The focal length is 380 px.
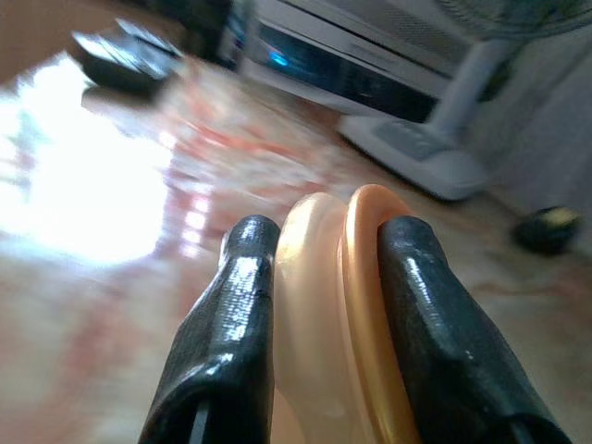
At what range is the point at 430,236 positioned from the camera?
0.265ft

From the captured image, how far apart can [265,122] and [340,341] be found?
0.492 metres

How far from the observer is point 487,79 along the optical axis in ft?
1.921

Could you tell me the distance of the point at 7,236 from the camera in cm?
19.3

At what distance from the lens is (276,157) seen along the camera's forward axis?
439 mm

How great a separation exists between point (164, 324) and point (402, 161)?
1.483 feet

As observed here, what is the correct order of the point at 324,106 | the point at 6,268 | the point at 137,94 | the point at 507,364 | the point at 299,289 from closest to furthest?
the point at 507,364 < the point at 299,289 < the point at 6,268 < the point at 137,94 < the point at 324,106

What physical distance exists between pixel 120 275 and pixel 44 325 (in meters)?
0.044

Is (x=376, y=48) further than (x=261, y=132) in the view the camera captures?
Yes

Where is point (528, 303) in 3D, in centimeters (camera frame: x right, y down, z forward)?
(23.6, 8.5, 38.4)

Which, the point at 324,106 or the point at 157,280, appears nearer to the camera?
the point at 157,280

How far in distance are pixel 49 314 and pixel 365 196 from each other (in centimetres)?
15.6

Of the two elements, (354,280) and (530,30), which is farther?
(530,30)

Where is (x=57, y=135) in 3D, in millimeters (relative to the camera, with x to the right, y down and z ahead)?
(-186, -66, 289)

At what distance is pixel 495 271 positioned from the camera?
0.419 meters

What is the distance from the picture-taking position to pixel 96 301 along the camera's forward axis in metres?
0.182

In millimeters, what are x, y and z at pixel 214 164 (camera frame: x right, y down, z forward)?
(-81, -54, 359)

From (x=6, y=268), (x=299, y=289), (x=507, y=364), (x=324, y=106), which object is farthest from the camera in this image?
(x=324, y=106)

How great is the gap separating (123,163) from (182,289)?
139 millimetres

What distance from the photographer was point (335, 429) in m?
0.071

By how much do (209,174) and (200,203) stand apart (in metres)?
0.055

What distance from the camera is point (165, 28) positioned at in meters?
0.826

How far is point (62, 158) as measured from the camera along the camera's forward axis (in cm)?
26.5
